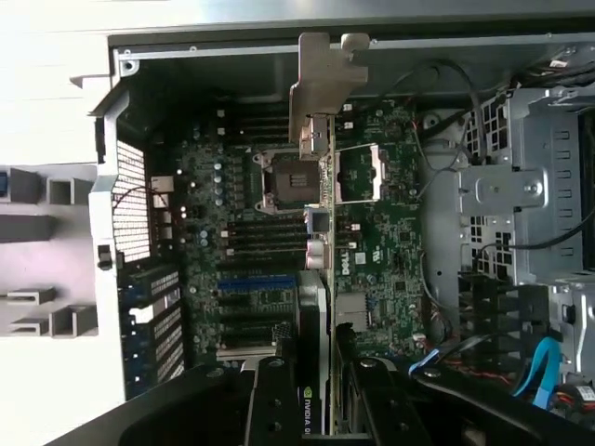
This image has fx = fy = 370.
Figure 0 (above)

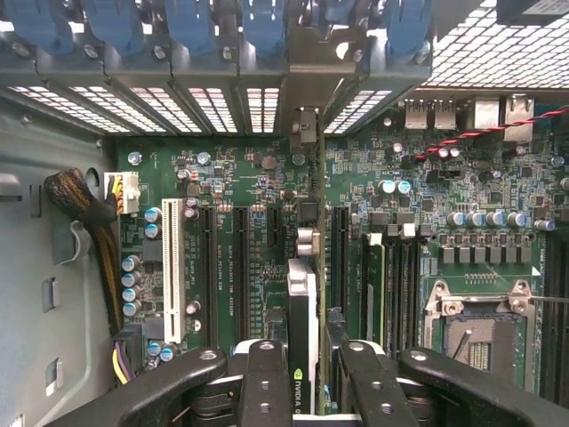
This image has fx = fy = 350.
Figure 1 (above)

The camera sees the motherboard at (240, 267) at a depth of 0.219 m.
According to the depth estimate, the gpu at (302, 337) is 0.133 m from the camera.
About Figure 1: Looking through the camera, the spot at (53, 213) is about 0.160 m away.
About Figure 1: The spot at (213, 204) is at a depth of 0.217 m.
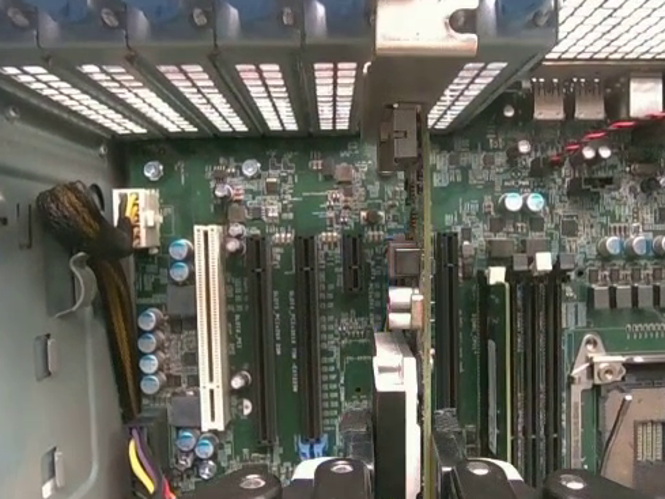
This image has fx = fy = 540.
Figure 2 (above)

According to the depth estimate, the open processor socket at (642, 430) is 0.234 m from the camera.
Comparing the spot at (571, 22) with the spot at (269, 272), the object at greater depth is the spot at (269, 272).
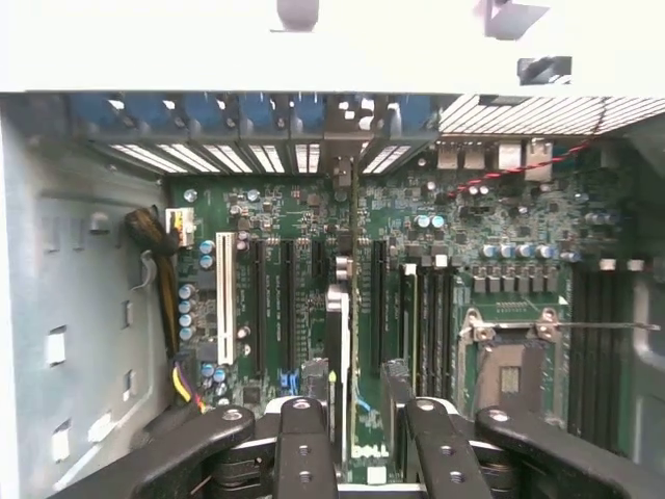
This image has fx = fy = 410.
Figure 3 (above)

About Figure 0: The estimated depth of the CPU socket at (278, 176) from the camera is 0.424 m.
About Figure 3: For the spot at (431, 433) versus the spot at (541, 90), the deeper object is the spot at (541, 90).
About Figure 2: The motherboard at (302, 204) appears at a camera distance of 0.237 m.
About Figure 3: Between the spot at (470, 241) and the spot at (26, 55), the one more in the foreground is the spot at (26, 55).
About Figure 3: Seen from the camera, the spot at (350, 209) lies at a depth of 0.255 m.
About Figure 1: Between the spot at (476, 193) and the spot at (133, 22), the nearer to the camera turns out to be the spot at (133, 22).
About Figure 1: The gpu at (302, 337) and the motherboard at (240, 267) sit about 0.093 m from each other.
